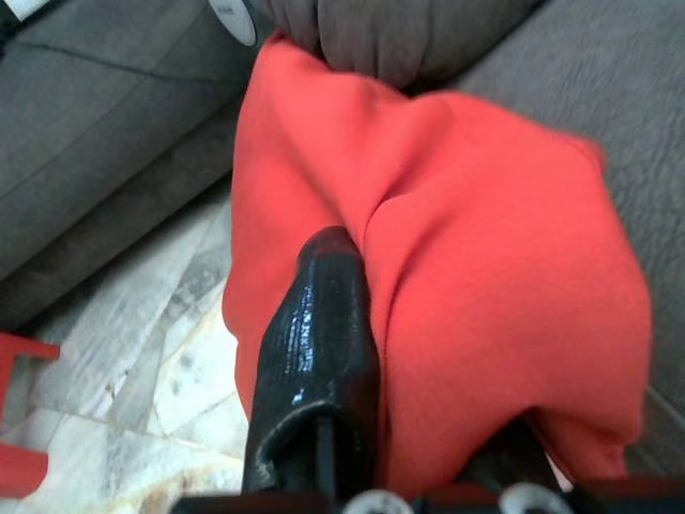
Input: the depth at pixel column 636, row 132? Use centimeters. Answer in JSON.
Output: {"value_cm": 16.2}
Input: For this image, is pixel column 424, row 289 less than 9 centimeters away from the camera? Answer in JSON.
Output: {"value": true}
Input: Identify whichever of pixel column 527, row 316 and pixel column 194, row 168 lies farther from the camera. Answer in JSON.
Output: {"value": "pixel column 194, row 168"}
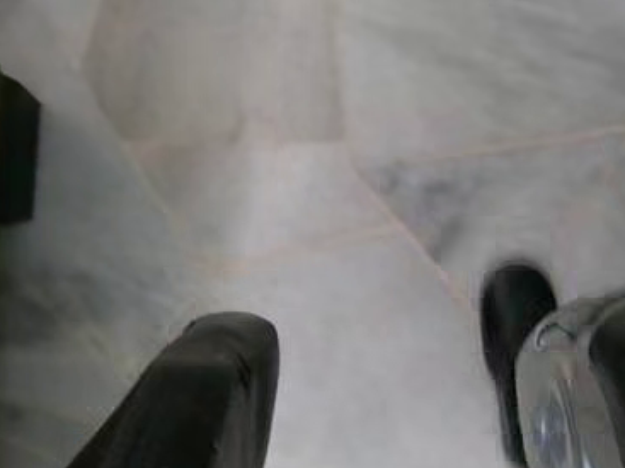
Input: the depth at pixel column 179, row 463? Use centimeters. Answer in JSON.
Output: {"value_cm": 6.2}
Input: For this image, is pixel column 409, row 419 less than 100 centimeters away from the camera? Answer in JSON.
Output: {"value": true}
Input: Identify whichever of pixel column 624, row 438 and pixel column 533, row 206 lies farther from the camera. Answer in JSON.
Output: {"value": "pixel column 533, row 206"}
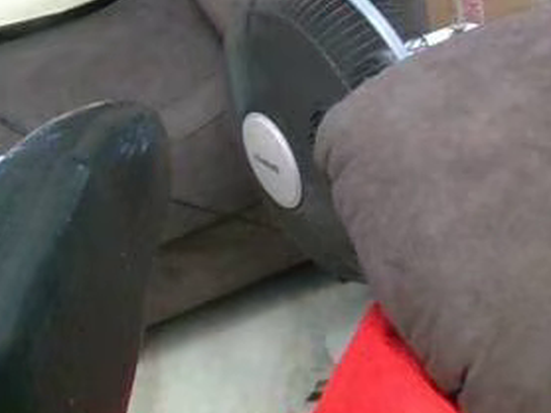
Input: the depth at pixel column 93, row 174? Use centimeters. Answer in JSON.
Output: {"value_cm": 7.8}
Input: For this image, is pixel column 243, row 91 less than 180 centimeters away from the camera? Answer in JSON.
Output: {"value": true}
Input: Identify whichever of pixel column 164, row 42 and pixel column 463, row 299 lies farther from the camera. Answer in JSON.
Output: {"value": "pixel column 164, row 42"}
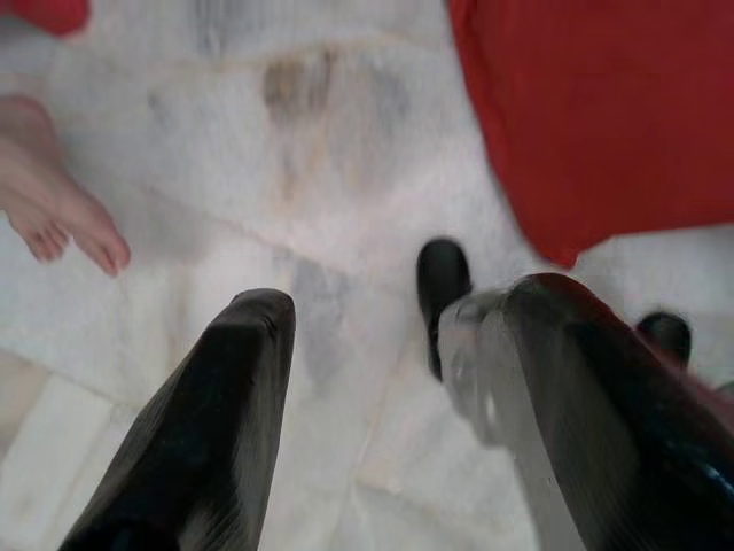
Input: the depth at pixel column 388, row 122? Use centimeters. Answer in JSON.
Output: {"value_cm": 62.2}
Input: For this image, is pixel column 407, row 253 less than 40 centimeters away from the camera? Answer in JSON.
Output: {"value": false}
